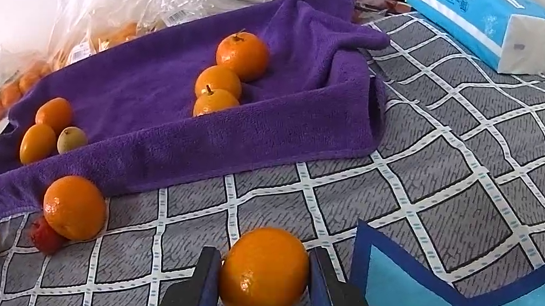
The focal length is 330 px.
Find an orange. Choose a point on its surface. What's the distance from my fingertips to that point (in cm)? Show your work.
Where the fingertips would meet: pixel (267, 264), depth ~ 12.9 cm
Orange: pixel (264, 275), depth ~ 9.9 cm
Forward = object depth - fingertip depth = 9.9 - 12.9 = -3.0 cm
Right of the fingertips ~ -0.1 cm
Down from the fingertips ~ -0.5 cm
Straight-line distance = sqrt(forward**2 + right**2 + down**2) = sqrt((-3.0)**2 + (-0.1)**2 + (-0.5)**2) = 3.0 cm
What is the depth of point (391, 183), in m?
0.16
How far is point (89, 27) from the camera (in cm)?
37.2
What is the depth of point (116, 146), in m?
0.18
